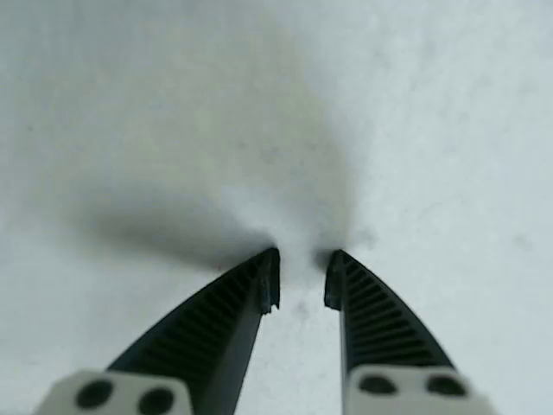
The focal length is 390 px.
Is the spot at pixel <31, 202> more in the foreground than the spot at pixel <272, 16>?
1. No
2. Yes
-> 1
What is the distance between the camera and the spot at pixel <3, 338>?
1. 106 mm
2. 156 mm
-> 2
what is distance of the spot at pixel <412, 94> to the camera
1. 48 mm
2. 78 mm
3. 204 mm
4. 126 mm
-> 4
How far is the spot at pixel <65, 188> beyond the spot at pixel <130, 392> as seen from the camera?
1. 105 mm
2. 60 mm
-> 2
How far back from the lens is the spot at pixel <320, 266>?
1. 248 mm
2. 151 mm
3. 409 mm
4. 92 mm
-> 2
